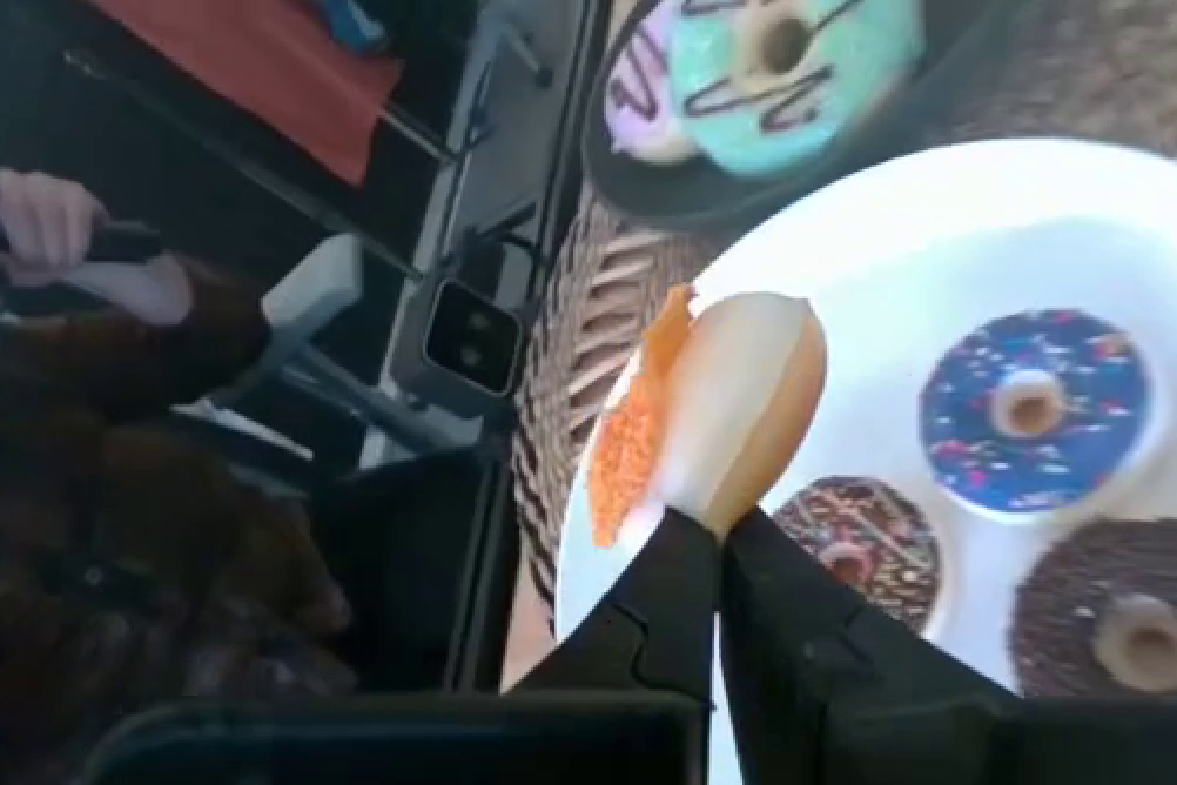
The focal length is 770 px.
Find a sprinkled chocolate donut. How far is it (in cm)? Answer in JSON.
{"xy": [849, 518], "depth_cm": 17.7}
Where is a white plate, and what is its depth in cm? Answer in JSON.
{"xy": [985, 231], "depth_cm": 19.8}
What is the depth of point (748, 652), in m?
0.086
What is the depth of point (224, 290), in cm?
70.3
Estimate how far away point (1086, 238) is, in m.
0.180
